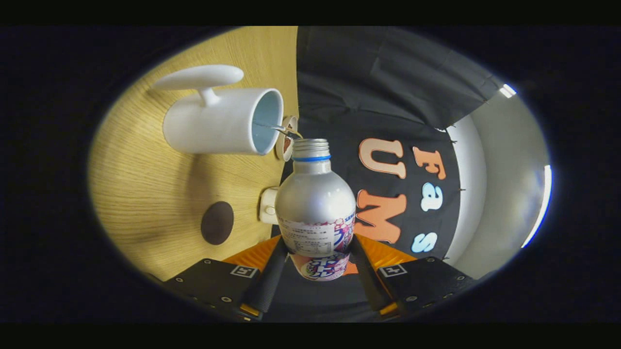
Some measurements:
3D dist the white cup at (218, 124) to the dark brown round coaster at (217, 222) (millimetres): 243
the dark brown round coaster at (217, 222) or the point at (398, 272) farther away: dark brown round coaster at (217, 222)
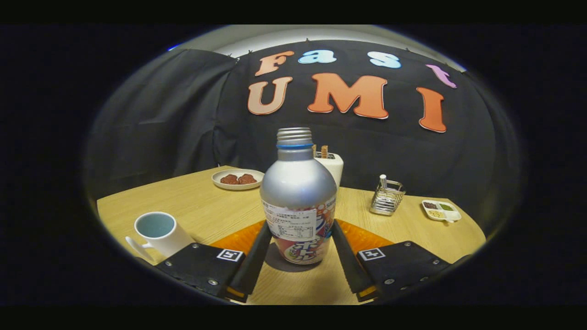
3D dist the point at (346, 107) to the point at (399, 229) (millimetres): 633
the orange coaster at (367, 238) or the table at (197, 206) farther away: table
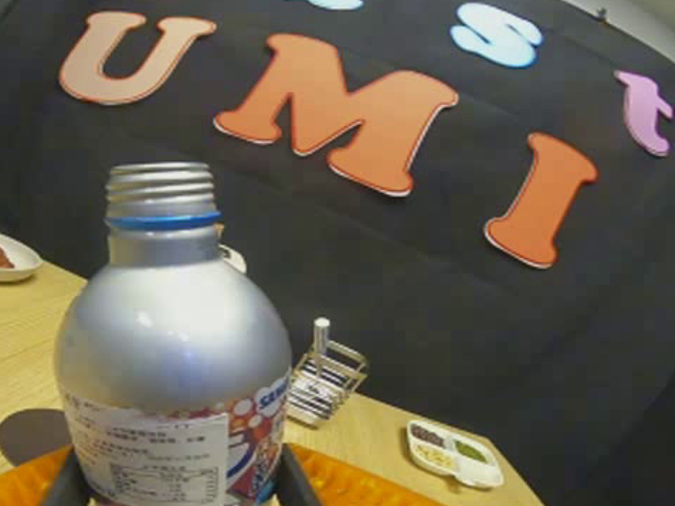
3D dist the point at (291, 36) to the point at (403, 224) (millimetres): 469
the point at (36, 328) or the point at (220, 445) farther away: point at (36, 328)
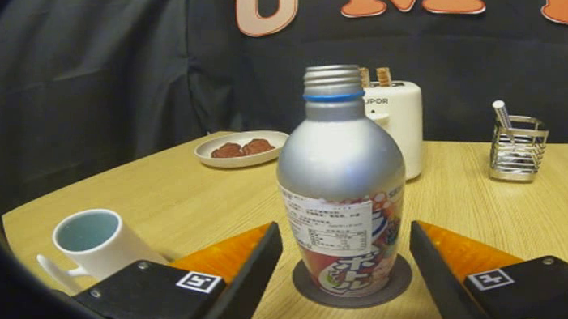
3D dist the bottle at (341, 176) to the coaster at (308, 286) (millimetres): 144
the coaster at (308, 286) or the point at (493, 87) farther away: point at (493, 87)
